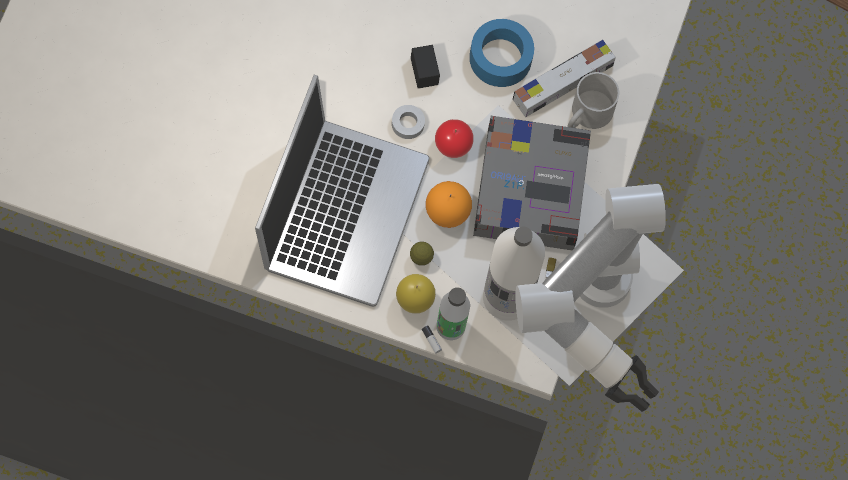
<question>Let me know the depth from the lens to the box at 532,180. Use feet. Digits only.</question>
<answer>17.0</answer>
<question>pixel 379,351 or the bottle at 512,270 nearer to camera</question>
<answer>bottle at 512,270</answer>
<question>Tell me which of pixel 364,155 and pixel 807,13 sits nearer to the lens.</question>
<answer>pixel 364,155</answer>
